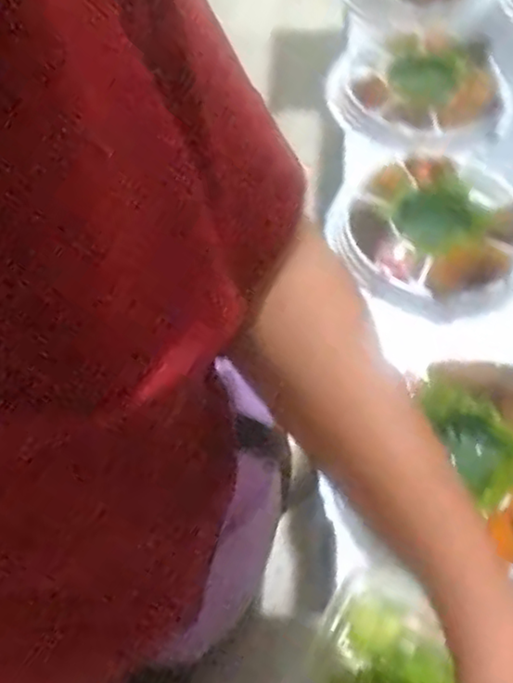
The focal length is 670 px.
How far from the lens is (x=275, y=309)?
34.1cm

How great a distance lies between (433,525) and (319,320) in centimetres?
11.2

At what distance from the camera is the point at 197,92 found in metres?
0.31

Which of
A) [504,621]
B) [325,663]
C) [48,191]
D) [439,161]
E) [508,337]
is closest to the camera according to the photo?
[504,621]

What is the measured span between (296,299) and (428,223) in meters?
0.41

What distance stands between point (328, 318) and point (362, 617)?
278 millimetres

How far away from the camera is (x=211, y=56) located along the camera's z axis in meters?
0.29

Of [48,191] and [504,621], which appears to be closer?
[504,621]

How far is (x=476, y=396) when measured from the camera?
568 millimetres

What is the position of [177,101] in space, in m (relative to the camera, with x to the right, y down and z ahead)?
(-0.035, -0.113, 0.314)

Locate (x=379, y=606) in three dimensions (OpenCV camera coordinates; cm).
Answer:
(9.6, 20.1, 50.5)

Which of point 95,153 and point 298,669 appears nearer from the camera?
point 95,153

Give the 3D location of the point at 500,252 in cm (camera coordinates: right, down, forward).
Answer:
(25.2, -9.2, 65.9)

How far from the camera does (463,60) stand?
817 mm

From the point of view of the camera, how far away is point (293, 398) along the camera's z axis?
343 mm

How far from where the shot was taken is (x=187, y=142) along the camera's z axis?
1.070 ft

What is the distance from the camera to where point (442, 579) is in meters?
0.29

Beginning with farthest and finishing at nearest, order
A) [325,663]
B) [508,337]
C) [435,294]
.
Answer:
[508,337], [435,294], [325,663]

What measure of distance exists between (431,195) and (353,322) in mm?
431

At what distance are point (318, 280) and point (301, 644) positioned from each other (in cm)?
29.3

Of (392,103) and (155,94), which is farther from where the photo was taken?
(392,103)

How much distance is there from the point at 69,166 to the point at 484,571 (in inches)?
11.01

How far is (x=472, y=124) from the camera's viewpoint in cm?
76.7
